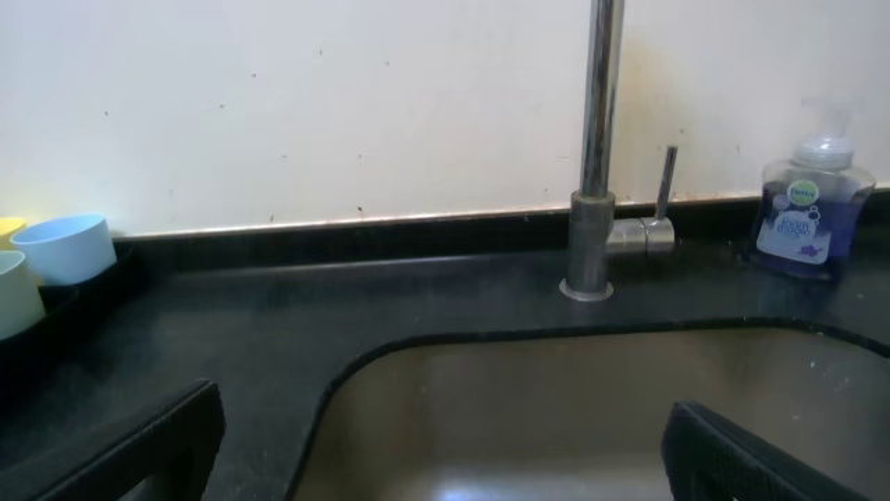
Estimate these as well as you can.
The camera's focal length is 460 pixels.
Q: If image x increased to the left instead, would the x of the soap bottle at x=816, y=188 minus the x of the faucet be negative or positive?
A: negative
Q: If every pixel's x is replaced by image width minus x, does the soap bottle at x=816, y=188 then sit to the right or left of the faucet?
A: left
